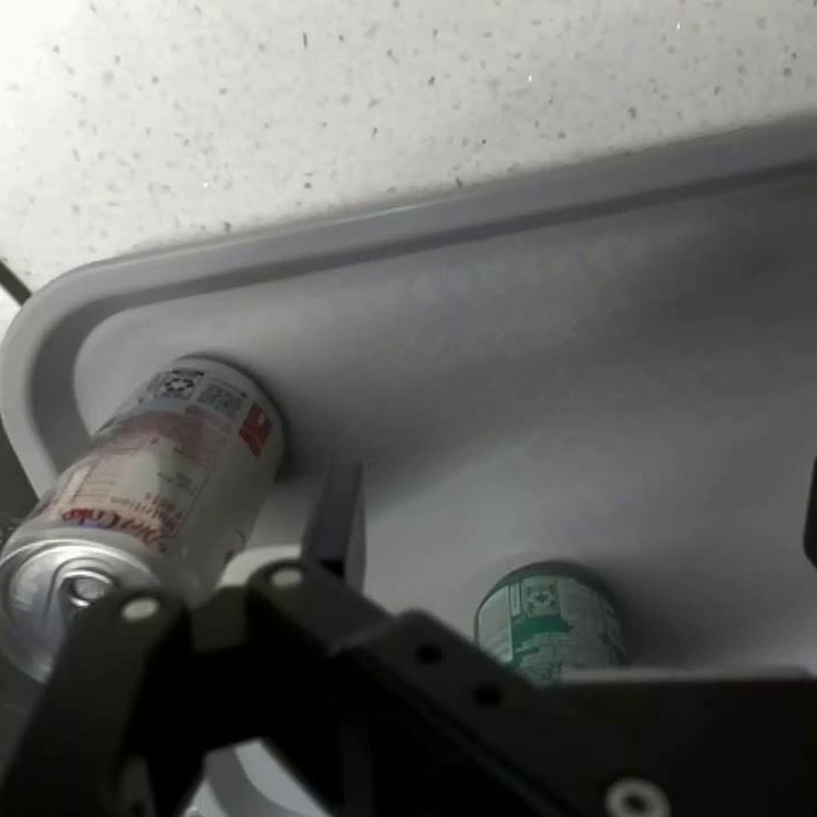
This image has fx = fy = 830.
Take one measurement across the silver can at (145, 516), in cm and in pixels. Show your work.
Actual size ≈ 11.0 cm
Opposite edges: (17, 666), (258, 387)
Apparent size = sqrt((258 - 17)^2 + (666 - 387)^2) = 369 px
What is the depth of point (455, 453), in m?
0.304
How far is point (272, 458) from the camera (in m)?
0.281
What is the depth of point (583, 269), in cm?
27.0
